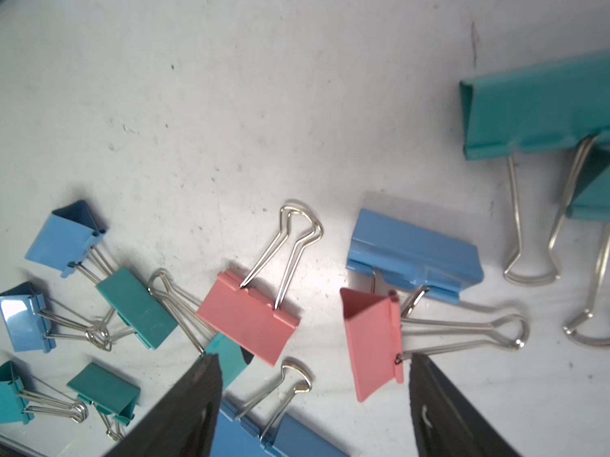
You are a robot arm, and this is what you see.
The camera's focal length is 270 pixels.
The blue clip located at <417, 257> is approximately 2.7 centimetres in width.
The camera is separated from the pink binder clip located at <250, 318> by 14.6 centimetres.
As the crow flies, the blue clip located at <417, 257> to the pink binder clip located at <250, 318> is 9.2 centimetres.
Checking the blue clip located at <417, 257> against the teal clip located at <102, 388>, the one with less depth is the blue clip.
At its longest, the blue clip located at <417, 257> measures roughly 5.4 centimetres.
